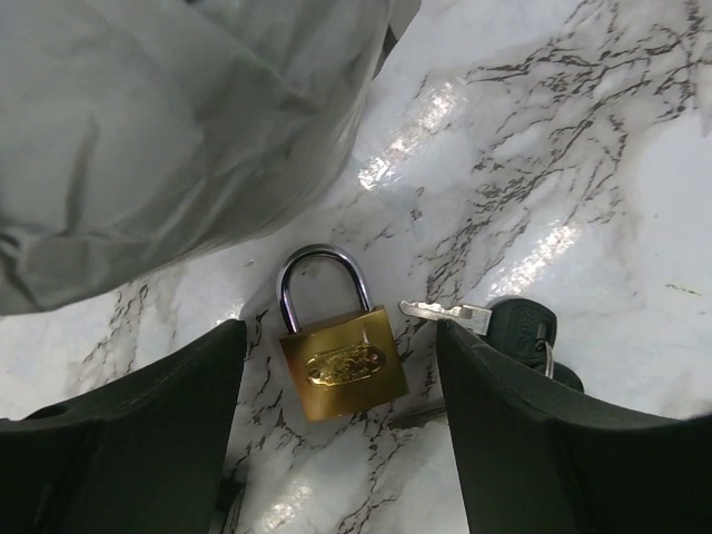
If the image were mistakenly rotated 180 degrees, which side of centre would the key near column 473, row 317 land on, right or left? left
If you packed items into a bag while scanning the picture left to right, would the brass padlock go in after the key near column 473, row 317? no
